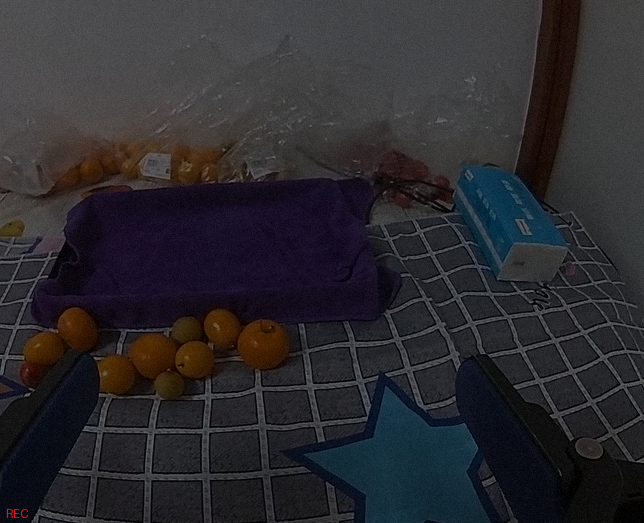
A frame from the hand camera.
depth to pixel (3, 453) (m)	0.058
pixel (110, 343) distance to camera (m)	0.350
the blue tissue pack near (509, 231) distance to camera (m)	0.418
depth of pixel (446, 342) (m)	0.360
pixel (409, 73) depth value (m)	0.629
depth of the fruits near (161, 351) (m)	0.324
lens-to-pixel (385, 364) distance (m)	0.355
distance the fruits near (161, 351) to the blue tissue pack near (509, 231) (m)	0.360
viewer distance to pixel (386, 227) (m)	0.517
